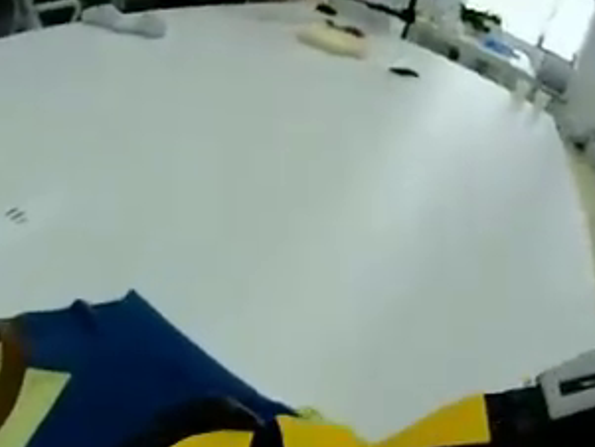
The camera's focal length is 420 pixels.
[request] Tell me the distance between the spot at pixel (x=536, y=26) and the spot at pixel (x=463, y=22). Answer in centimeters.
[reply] roughly 225.9 cm
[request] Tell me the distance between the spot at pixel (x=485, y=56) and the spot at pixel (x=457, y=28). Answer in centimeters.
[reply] roughly 52.1 cm
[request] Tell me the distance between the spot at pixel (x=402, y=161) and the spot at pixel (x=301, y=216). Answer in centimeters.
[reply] roughly 24.8 cm
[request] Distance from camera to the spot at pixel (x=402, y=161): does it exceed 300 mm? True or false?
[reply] true
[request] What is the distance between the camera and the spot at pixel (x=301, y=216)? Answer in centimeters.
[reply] roughly 42.7 cm
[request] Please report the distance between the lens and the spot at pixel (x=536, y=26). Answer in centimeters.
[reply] roughly 444.0 cm
